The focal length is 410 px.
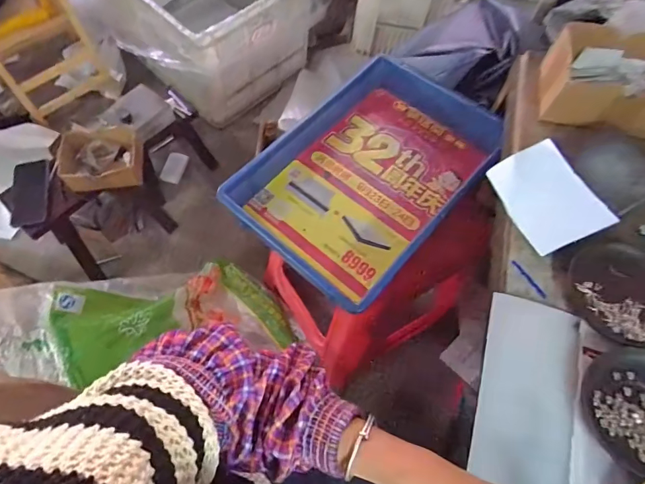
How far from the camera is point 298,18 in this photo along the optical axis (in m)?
1.196

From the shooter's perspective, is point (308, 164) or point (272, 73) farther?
point (272, 73)

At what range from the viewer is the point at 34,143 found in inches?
43.57

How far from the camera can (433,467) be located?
0.943ft

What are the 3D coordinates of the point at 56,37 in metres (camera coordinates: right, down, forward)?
(-0.902, -0.693, 1.302)

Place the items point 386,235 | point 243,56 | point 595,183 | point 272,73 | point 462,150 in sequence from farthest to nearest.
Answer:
point 272,73 → point 243,56 → point 462,150 → point 386,235 → point 595,183

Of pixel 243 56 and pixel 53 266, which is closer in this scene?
pixel 53 266

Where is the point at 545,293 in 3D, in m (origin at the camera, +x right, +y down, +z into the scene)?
(0.246, 0.057, 0.481)

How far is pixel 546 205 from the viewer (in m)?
0.514

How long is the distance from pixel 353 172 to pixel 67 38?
4.125 feet

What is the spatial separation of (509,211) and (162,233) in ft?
3.050

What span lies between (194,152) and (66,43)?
0.640 m

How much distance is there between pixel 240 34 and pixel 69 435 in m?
1.134

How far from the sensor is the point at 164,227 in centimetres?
114.2

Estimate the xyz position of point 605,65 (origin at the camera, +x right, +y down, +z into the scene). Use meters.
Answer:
(0.390, -0.245, 0.607)

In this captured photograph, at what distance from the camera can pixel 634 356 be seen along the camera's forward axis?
0.436m

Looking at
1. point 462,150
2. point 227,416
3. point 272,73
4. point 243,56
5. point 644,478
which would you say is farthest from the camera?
point 272,73

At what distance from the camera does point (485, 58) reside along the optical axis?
30.47 inches

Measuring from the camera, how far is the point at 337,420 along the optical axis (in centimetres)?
30.2

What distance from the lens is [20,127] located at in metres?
1.108

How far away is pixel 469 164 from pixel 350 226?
0.777 feet

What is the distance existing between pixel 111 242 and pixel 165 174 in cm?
26.6

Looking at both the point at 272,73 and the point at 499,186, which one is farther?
the point at 272,73
